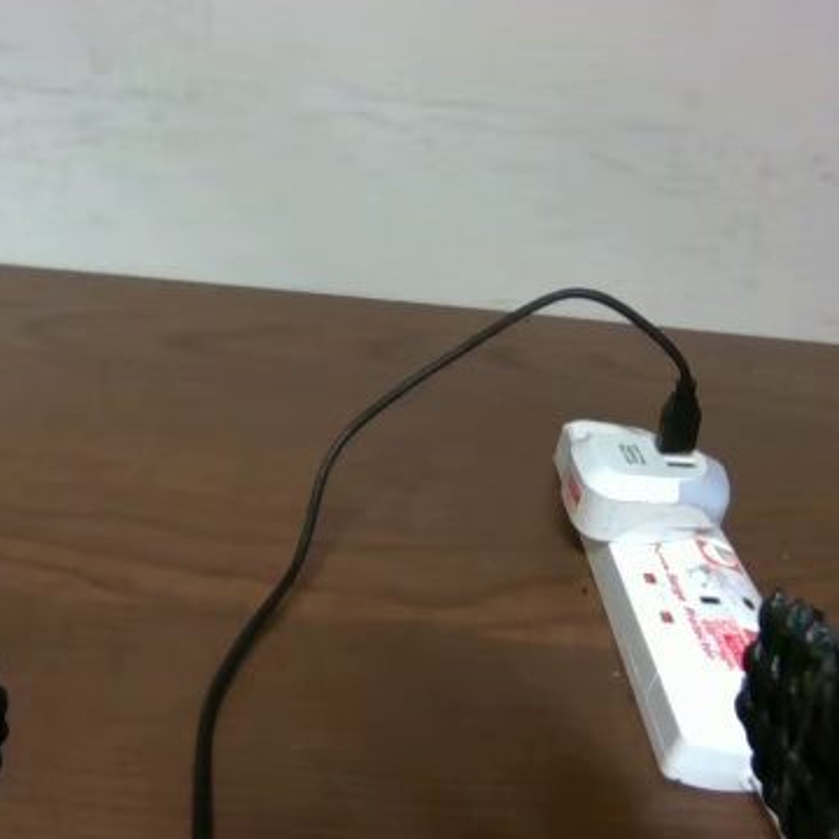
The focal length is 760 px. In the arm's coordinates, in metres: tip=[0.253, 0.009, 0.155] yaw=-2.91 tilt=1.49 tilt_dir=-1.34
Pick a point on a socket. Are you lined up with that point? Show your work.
Socket: pixel (693, 630)
Where the gripper would land if lowered straight down: below the image
Gap right in the image ~ 0.139 m
Gap up in the image ~ 0.154 m
Image right, in the arm's axes = (cos(yaw), sin(yaw)) = (cos(-2.91), sin(-2.91)) = (-0.973, -0.230)
Image up, in the arm's axes = (-sin(yaw), cos(yaw)) = (0.230, -0.973)
Move = gap right * image right + gap up * image up = 0.139 * (-0.973, -0.230) + 0.154 * (0.230, -0.973) = (-0.100, -0.182) m
Target = tip + move = (0.253, 0.009) + (-0.100, -0.182) = (0.153, -0.173) m
Distance to move = sqrt((-0.100)**2 + (-0.182)**2) = 0.208 m
Lined up (within 0.02 m)? 0.208 >= 0.02, so no
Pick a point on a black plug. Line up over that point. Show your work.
Black plug: pixel (681, 420)
Where the gripper would land if lowered straight down: below the image
Gap right in the image ~ 0.149 m
Gap up in the image ~ 0.232 m
Image right, in the arm's axes = (cos(yaw), sin(yaw)) = (cos(-2.91), sin(-2.91)) = (-0.973, -0.230)
Image up, in the arm's axes = (-sin(yaw), cos(yaw)) = (0.230, -0.973)
Move = gap right * image right + gap up * image up = 0.149 * (-0.973, -0.230) + 0.232 * (0.230, -0.973) = (-0.092, -0.260) m
Target = tip + move = (0.253, 0.009) + (-0.092, -0.260) = (0.161, -0.251) m
Distance to move = sqrt((-0.092)**2 + (-0.260)**2) = 0.276 m
Lined up before moving (within 0.02 m)? 0.276 >= 0.02, so no
